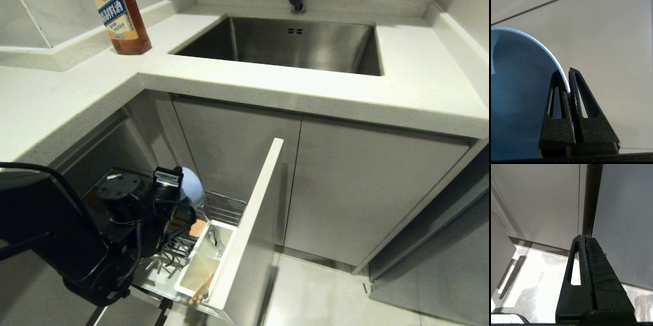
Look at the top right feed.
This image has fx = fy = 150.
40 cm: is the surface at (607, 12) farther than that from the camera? No
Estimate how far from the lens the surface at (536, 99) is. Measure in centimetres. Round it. About 16 cm
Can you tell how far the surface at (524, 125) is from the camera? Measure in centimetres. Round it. About 16 cm
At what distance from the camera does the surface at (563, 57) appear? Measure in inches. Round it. About 10 in
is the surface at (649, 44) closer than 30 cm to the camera Yes
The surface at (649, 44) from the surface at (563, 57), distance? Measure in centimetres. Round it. About 13 cm
